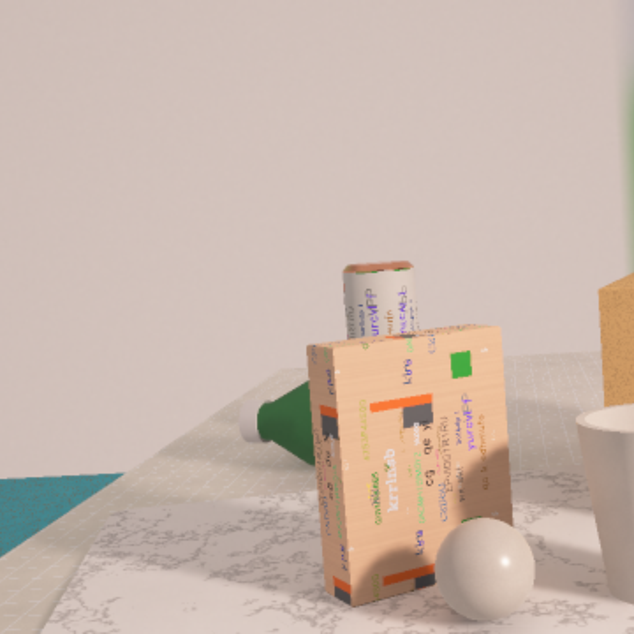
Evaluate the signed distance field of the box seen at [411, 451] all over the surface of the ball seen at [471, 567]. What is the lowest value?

2.6 centimeters

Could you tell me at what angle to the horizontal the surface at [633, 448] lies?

83°

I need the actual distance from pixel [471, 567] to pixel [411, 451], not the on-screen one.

6.8 centimeters

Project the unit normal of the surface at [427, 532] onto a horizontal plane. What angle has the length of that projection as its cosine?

0°

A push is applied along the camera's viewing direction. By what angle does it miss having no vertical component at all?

5°

